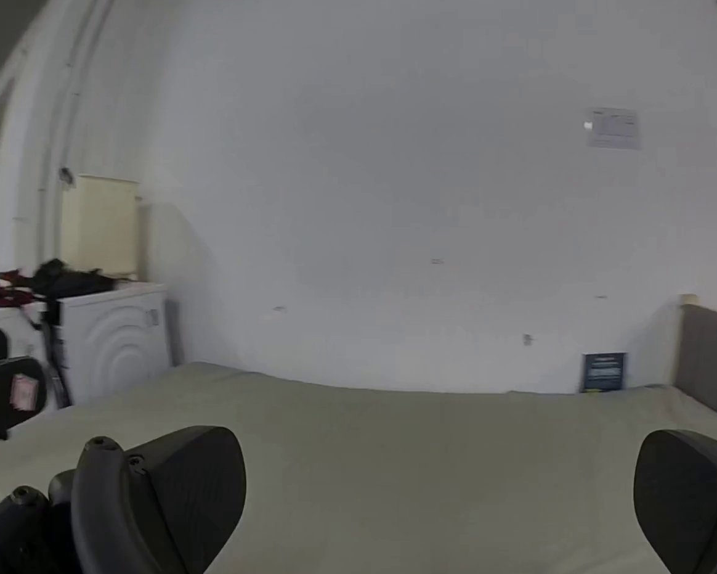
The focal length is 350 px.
| the spot at (676, 13) depth from viewpoint | 28.9 inches |
| viewer distance to the spot at (283, 505) | 24.5 inches |
| farther object (the spot at (427, 475) | the spot at (624, 208)) | The spot at (624, 208) |
| distant one of the spot at (412, 503), the spot at (239, 435) | The spot at (239, 435) |
| camera-to-spot at (454, 5) distance | 42.9 inches |
